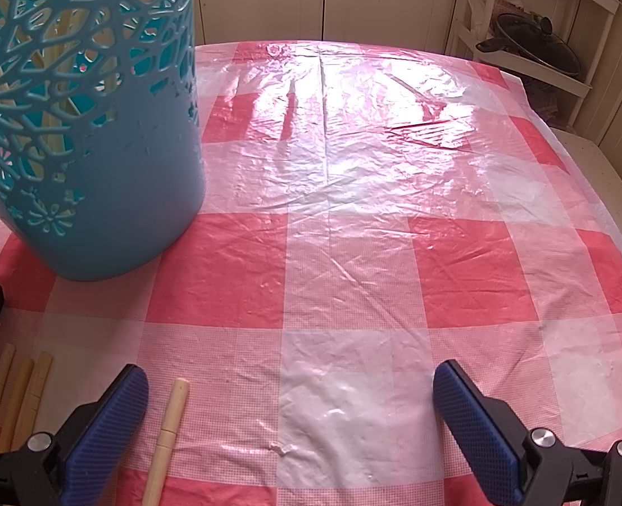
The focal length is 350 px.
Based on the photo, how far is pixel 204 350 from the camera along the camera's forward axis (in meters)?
0.116

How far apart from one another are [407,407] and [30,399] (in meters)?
0.146

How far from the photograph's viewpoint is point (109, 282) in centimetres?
13.1

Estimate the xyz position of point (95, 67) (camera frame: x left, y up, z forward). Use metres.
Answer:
(0.055, 0.050, 0.068)

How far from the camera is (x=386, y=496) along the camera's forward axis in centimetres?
8.7

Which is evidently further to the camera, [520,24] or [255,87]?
[520,24]

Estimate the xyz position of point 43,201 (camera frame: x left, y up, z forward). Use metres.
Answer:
(0.087, 0.018, 0.087)

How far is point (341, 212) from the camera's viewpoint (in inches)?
6.19

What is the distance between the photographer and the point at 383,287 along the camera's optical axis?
0.134 metres

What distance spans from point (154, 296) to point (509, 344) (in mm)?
145

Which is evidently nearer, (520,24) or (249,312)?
(249,312)

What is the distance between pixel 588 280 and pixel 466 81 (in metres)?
0.198

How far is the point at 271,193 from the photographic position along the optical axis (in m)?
0.163

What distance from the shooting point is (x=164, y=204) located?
0.413ft

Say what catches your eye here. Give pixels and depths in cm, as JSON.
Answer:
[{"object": "upright teal holder", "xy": [66, 109], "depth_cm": 7.0}]

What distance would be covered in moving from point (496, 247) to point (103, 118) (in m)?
0.166

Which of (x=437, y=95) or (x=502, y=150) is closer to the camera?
(x=502, y=150)

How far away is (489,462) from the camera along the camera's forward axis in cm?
6.5
